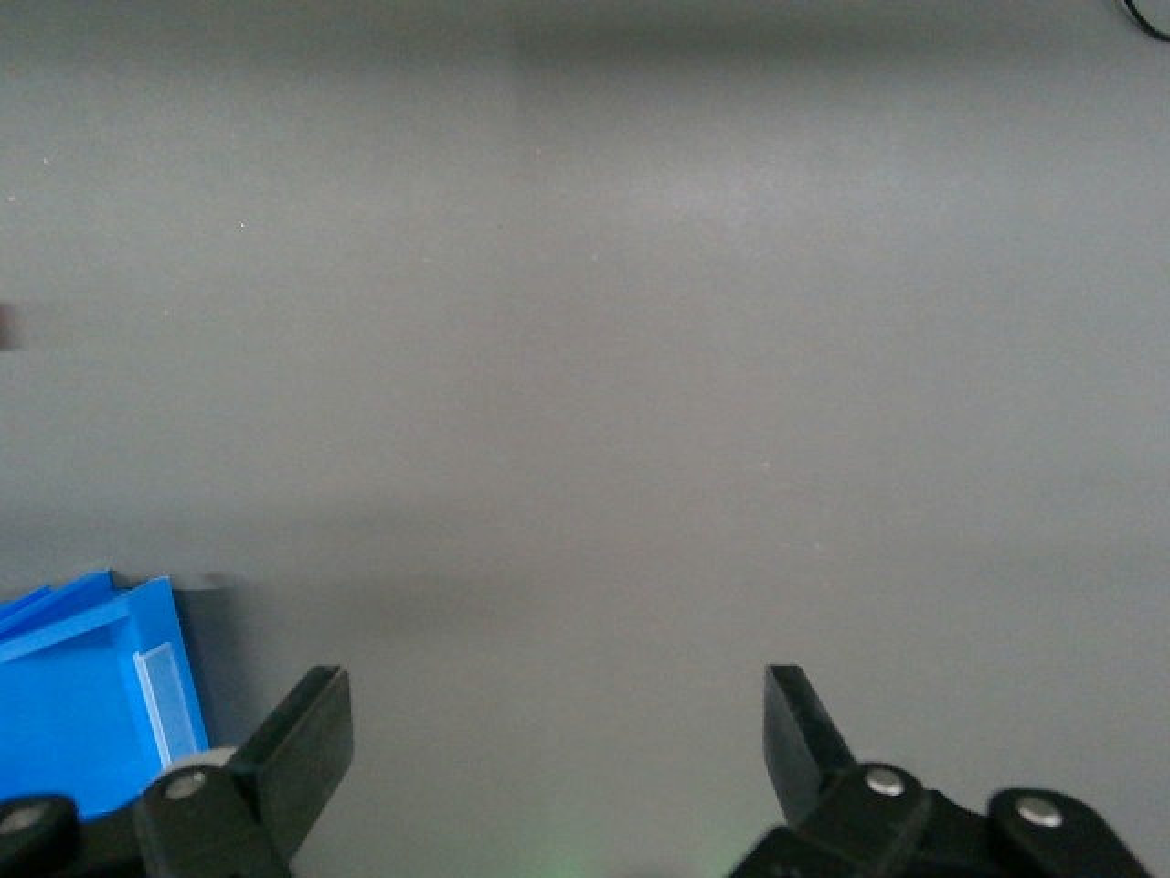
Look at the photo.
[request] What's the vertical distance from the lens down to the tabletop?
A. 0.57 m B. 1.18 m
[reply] A
